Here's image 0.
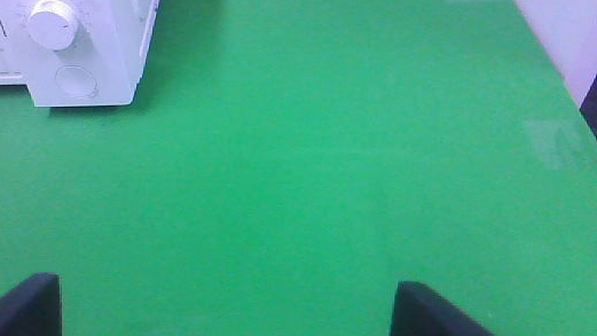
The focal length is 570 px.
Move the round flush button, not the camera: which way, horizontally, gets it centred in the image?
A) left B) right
B
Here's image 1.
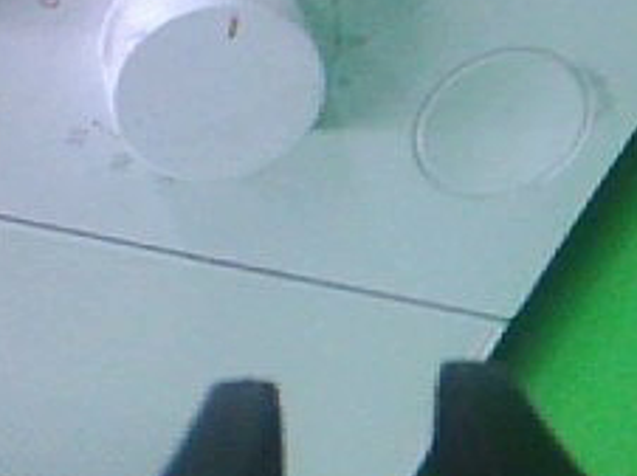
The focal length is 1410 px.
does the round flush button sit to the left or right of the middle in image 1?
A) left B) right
B
